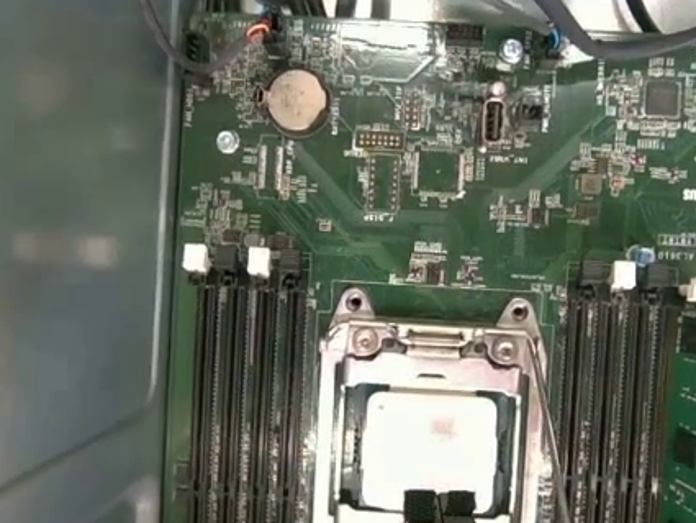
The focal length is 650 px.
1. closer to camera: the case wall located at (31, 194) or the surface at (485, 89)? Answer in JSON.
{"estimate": "case wall located at (31, 194)"}
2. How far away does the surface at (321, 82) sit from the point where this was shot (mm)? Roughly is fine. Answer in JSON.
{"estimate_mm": 219}
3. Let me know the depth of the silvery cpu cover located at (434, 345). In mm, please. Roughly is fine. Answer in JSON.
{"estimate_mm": 213}
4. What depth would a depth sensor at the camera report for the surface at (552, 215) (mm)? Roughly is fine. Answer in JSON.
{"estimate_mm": 214}
